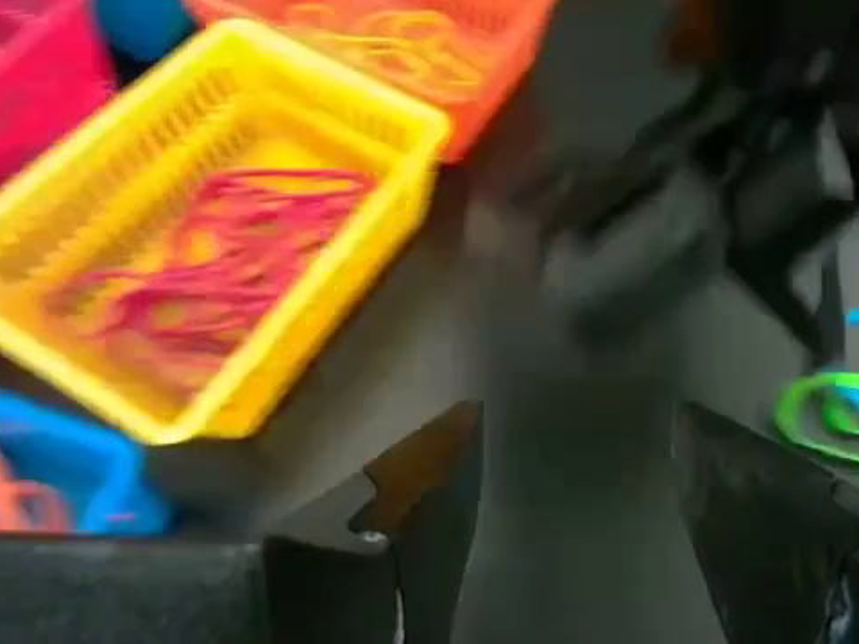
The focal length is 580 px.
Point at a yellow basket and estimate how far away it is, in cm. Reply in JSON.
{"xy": [249, 104], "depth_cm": 26.2}
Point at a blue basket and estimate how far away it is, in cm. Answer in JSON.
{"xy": [67, 449], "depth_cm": 17.8}
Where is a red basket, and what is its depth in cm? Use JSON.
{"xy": [24, 72], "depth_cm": 23.3}
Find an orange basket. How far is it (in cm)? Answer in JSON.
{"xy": [448, 47], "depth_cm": 31.7}
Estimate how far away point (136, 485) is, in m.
0.166
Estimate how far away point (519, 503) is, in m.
0.220
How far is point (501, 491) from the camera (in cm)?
22.1
